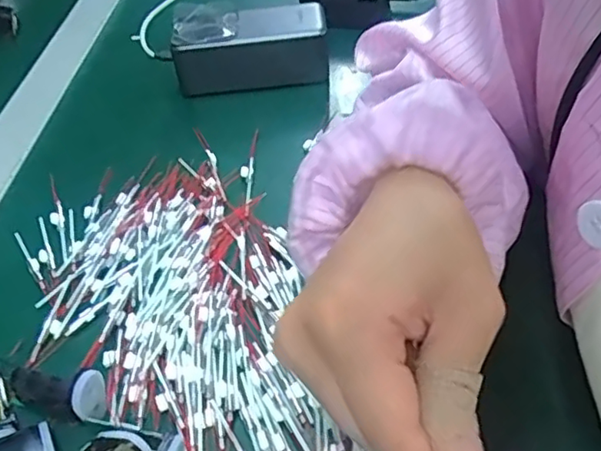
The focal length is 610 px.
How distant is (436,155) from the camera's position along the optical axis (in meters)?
0.234

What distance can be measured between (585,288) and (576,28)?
0.383 feet

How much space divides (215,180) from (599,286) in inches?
10.79

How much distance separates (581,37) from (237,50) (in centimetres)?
29.5

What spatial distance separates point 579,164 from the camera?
24.9 centimetres

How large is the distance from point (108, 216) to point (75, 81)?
191 millimetres

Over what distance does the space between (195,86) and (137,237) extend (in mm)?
180

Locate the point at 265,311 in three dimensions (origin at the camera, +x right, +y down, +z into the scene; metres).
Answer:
(-0.021, 0.051, 0.359)

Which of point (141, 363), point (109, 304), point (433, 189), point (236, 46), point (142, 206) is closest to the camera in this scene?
point (433, 189)

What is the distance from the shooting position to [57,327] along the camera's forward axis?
0.370 metres

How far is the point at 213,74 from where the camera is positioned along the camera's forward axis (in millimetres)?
517

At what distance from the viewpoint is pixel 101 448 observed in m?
0.303

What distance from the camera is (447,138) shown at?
23.3 centimetres

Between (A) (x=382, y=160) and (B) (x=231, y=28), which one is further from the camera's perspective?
(B) (x=231, y=28)

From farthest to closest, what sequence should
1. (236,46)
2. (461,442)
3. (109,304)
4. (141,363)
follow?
(236,46)
(109,304)
(141,363)
(461,442)

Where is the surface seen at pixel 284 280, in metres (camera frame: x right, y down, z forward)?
(-0.010, 0.034, 0.379)

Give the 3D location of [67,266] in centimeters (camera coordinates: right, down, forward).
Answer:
(-15.5, 2.8, 40.2)

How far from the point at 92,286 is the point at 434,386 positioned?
0.265 metres

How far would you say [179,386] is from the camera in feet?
1.095

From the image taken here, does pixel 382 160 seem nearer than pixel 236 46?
Yes

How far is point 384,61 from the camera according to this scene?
372 mm

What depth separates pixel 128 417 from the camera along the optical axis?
325 mm

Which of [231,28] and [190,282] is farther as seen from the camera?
[231,28]
